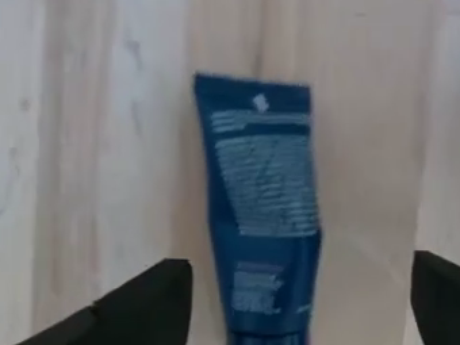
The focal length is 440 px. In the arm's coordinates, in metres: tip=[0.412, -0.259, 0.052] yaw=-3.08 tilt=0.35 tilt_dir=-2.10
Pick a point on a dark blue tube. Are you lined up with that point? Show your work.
Dark blue tube: pixel (256, 214)
Spot straight below the gripper: (274, 246)
Gap right in the picture ~ -0.005 m
Gap up in the picture ~ 0.010 m
Picture right, in the arm's axes = (cos(yaw), sin(yaw)) = (cos(-3.08), sin(-3.08)) = (-0.998, -0.062)
Picture up, in the arm's axes = (-sin(yaw), cos(yaw)) = (0.062, -0.998)
Move = gap right * picture right + gap up * picture up = -0.005 * (-0.998, -0.062) + 0.010 * (0.062, -0.998) = (0.006, -0.010) m
Goal = tip + move = (0.412, -0.259) + (0.006, -0.010) = (0.418, -0.269) m
Length of the move = sqrt(0.006**2 + (-0.010)**2) = 0.012 m
Lined up (within 0.02 m)? 0.012 < 0.02, so yes
